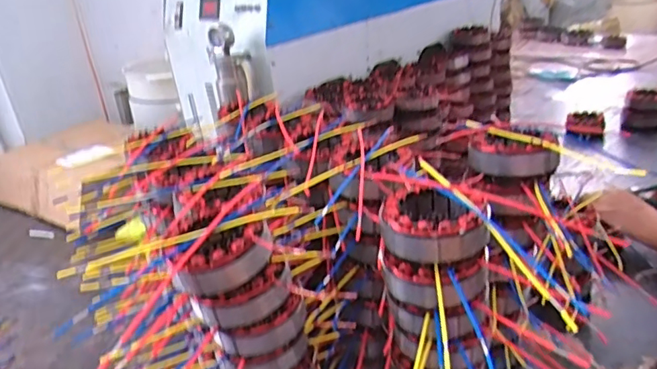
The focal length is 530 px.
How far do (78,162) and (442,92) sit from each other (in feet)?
2.593

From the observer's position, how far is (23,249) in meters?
0.982

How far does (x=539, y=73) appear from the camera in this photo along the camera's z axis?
1624mm

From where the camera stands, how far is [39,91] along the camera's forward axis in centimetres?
147.9

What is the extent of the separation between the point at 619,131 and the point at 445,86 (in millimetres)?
432

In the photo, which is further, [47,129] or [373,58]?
[47,129]

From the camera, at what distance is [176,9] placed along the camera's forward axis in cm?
108.5

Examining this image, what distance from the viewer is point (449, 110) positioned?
3.730 feet

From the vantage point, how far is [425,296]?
1.367 feet

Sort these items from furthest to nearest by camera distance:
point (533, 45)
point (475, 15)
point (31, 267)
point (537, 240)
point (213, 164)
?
point (533, 45) → point (475, 15) → point (31, 267) → point (213, 164) → point (537, 240)

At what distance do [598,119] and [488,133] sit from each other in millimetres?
801

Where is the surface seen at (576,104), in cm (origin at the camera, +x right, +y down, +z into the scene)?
(62.3, -20.2, 133.0)

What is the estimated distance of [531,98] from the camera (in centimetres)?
132.9

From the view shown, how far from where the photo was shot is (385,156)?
0.570 m

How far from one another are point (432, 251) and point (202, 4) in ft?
2.633

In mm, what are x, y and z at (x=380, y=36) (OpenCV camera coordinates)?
(107, -303, 1083)

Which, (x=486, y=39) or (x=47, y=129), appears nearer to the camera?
(x=486, y=39)

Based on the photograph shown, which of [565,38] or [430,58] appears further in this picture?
[565,38]

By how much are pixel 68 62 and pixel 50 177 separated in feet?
1.778

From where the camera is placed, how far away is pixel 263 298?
1.420ft

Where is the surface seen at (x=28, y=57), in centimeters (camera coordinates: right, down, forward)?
(-81.6, -34.6, 143.8)

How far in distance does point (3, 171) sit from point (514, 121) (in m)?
1.226

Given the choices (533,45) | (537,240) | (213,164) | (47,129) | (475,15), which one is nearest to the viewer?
(537,240)
